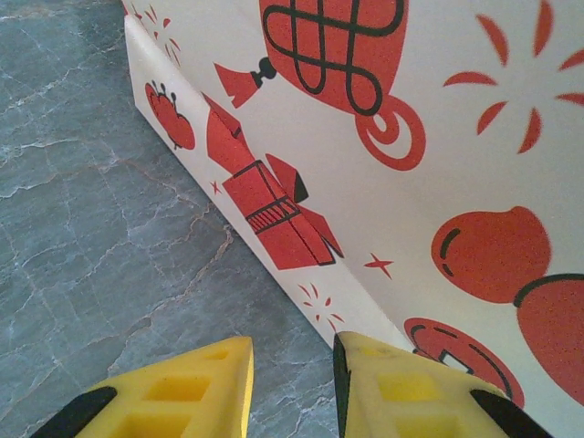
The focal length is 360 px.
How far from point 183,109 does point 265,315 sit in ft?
0.319

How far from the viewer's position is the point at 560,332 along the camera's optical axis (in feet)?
0.222

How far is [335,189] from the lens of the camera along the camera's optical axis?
0.306 ft

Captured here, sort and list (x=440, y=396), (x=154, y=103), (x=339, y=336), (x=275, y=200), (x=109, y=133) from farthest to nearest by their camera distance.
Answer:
(x=109, y=133) > (x=154, y=103) > (x=275, y=200) > (x=339, y=336) > (x=440, y=396)

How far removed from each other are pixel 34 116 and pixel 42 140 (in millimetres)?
14

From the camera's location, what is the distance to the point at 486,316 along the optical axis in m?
0.079

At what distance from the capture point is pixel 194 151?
0.151 metres

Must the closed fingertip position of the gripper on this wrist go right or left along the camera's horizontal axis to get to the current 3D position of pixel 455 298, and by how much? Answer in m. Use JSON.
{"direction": "right", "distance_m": 0.038}

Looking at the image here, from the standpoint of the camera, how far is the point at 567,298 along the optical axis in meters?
0.063

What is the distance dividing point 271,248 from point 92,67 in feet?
0.470

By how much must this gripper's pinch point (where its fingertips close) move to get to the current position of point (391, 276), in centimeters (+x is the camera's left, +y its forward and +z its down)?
(-2.7, 0.3, -2.0)

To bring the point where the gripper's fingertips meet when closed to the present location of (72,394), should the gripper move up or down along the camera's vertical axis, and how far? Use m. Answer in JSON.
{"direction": "down", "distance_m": 0.033}

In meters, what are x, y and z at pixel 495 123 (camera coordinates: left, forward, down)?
(-0.032, 0.055, -0.015)

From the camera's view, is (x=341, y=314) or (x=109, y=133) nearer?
(x=341, y=314)

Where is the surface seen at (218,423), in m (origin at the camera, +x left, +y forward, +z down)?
(0.012, 0.060, 0.034)

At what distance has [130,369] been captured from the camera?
147 mm

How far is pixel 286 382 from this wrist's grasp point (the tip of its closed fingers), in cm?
7.7

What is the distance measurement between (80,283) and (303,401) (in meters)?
0.110

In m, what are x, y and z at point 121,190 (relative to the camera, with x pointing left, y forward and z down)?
(0.080, 0.173, -0.014)

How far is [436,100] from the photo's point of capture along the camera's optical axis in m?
0.059

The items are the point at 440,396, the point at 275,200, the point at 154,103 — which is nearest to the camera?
the point at 440,396

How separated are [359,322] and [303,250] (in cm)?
3.2

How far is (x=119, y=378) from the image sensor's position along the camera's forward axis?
0.069m

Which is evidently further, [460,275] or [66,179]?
[66,179]

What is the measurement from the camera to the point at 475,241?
2.76 inches

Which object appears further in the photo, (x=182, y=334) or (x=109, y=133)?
(x=109, y=133)
